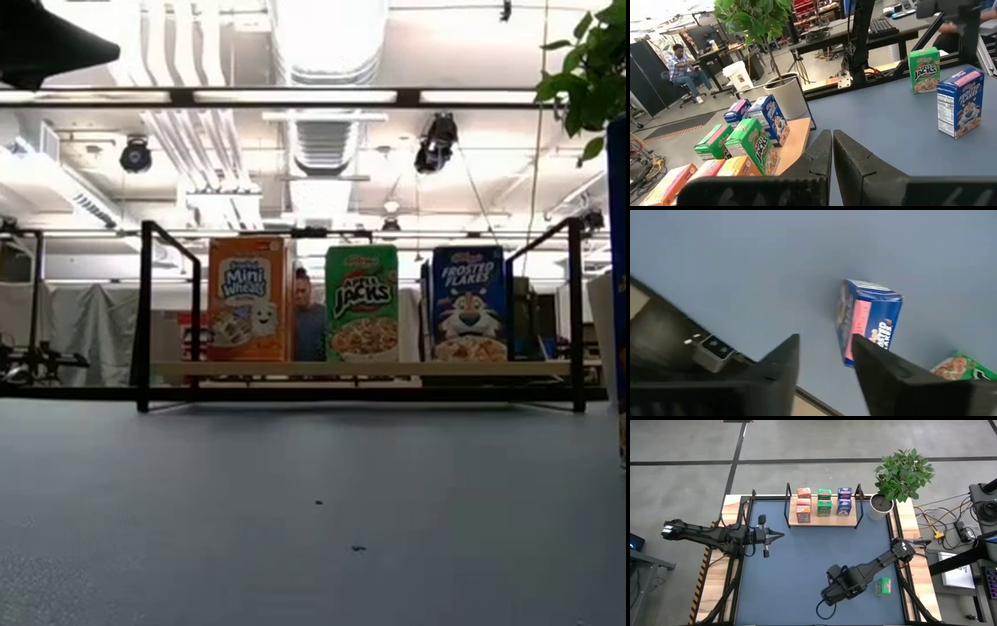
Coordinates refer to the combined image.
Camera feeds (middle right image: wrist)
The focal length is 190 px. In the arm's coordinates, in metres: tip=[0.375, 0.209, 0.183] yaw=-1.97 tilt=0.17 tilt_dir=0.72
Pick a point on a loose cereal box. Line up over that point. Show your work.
Loose cereal box: at (868, 322)
Spot straight below the gripper: (838, 291)
Gap right in the image ≈ 0.029 m
Gap up in the image ≈ -0.004 m
Image right, in the arm's axes = (cos(yaw), sin(yaw)) = (cos(-1.97), sin(-1.97)) = (-0.389, -0.921)
Image up, in the arm's axes = (-sin(yaw), cos(yaw)) = (0.921, -0.389)
Move = gap right × image right + gap up × image up = 0.029 × (-0.389, -0.921) + (-0.004) × (0.921, -0.389) = (-0.015, -0.025) m
Target = tip + move = (0.375, 0.209) + (-0.015, -0.025) = (0.360, 0.184) m
Length of the move = √((-0.015)² + (-0.025)²) = 0.029 m
Lined up before moving (within 0.02 m)? 0.029 ≥ 0.02, so no
